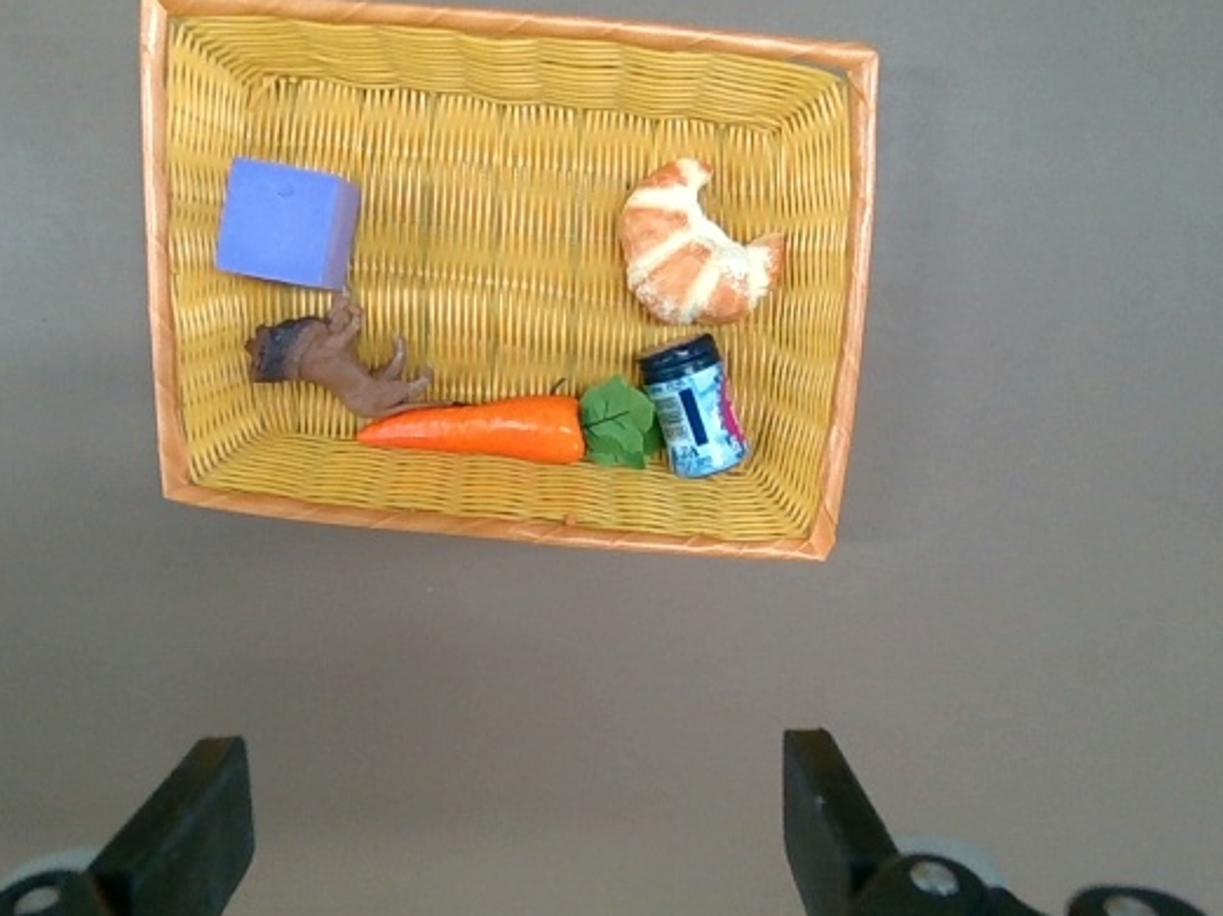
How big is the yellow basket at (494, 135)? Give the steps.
Real span ≈ 39.3 cm
Opposite edges: (149, 248), (865, 304)
Span in pixels = √((865 - 149)² + (304 - 248)²) = 718 px
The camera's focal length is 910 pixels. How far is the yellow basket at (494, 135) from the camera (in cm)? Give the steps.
Distance = focal length × real span / span in pixels = 910 × 39.3 / 718 = 49.8 cm
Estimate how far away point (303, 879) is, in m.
0.626
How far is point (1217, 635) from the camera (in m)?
0.594
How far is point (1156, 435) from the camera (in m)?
0.572
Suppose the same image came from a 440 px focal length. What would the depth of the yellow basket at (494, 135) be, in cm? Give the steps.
Distance = focal length × real span / span in pixels = 440 × 39.3 / 718 = 24.1 cm
